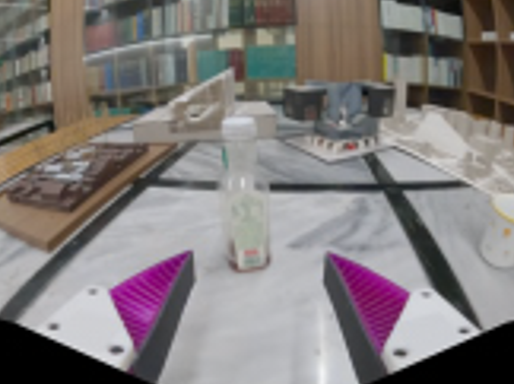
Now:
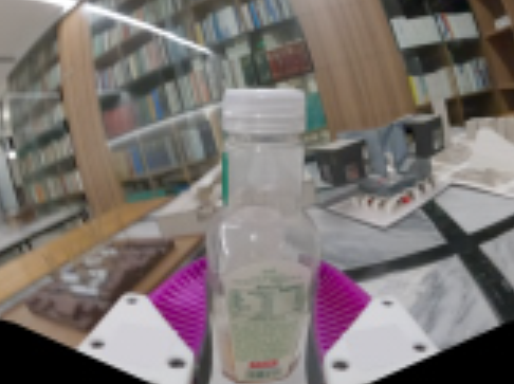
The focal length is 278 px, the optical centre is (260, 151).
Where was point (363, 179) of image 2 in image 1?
[318, 121]
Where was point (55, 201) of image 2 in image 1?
[22, 111]
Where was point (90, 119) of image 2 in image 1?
[72, 32]
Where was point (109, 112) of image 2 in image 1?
[92, 28]
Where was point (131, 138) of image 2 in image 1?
[108, 55]
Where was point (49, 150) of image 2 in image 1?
[25, 60]
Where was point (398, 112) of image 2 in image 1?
[362, 77]
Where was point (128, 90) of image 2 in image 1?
[114, 10]
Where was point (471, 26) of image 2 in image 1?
[457, 29]
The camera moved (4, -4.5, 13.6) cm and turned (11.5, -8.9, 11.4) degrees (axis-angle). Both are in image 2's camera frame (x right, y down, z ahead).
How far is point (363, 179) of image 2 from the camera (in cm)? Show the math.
In image 1: (318, 121)
Lens distortion: too large to triangulate
Depth by eye ≈ 69.0 cm
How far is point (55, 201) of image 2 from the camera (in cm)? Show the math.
In image 1: (22, 111)
Lens distortion: too large to triangulate
Depth by eye ≈ 324.1 cm
